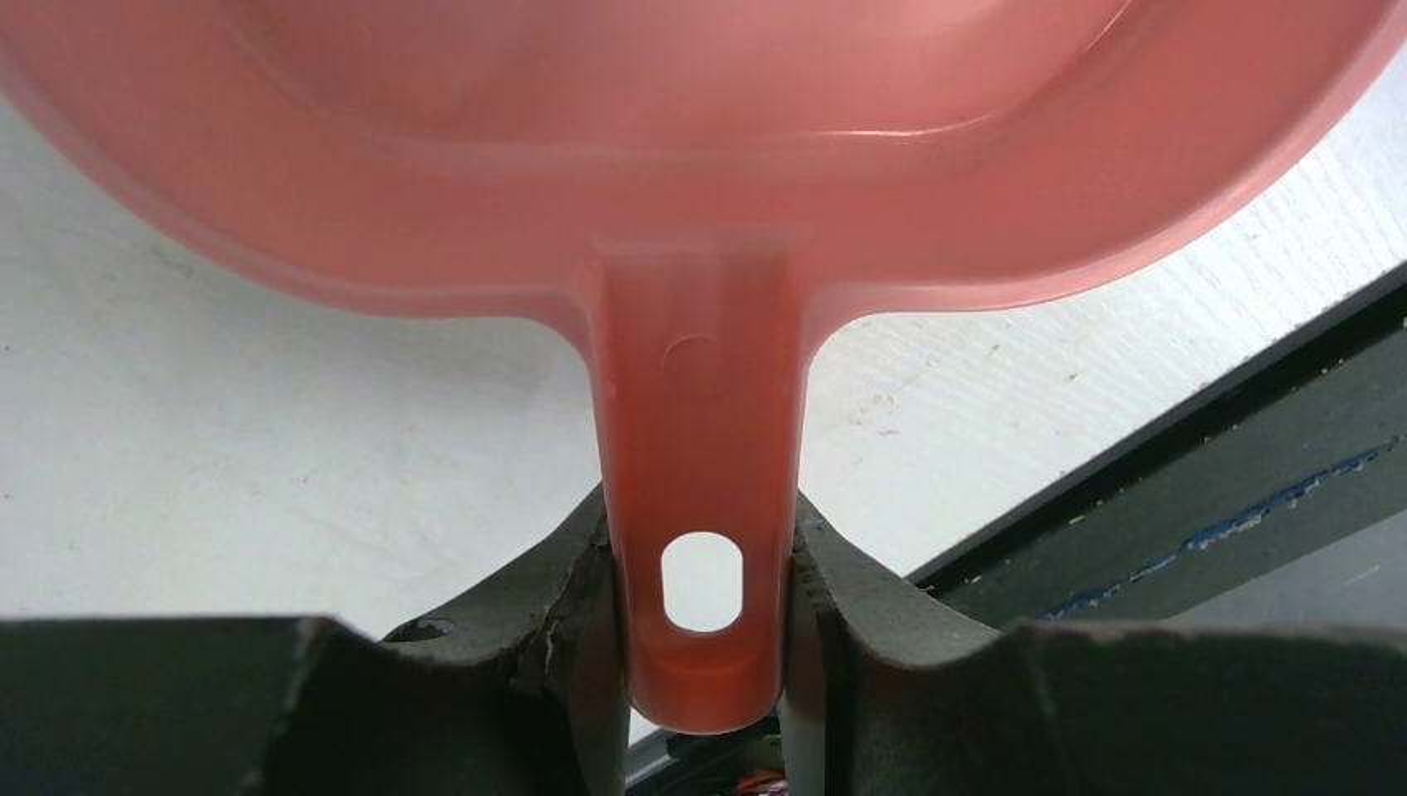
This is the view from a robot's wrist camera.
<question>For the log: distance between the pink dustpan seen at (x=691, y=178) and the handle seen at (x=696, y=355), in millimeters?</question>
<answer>Roughly 30 mm.</answer>
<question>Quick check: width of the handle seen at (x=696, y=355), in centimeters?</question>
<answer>Roughly 2.7 cm.</answer>
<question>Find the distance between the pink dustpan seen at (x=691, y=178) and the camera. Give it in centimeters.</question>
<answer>Roughly 10.7 cm.</answer>
